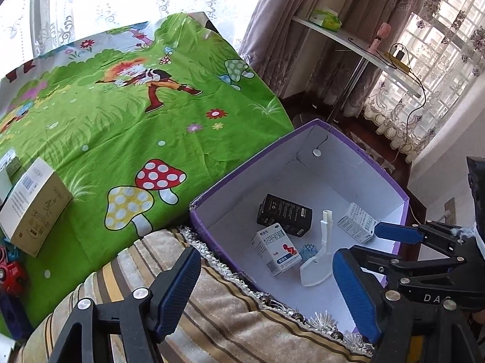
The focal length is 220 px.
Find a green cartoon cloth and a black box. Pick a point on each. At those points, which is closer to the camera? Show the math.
Green cartoon cloth: at (141, 114), depth ≈ 28.5 cm
Black box: at (293, 218), depth ≈ 34.2 cm
Depths: 28.5 < 34.2
Answer: green cartoon cloth
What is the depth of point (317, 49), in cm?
124.5
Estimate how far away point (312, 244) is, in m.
0.367
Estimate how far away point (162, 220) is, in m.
0.216
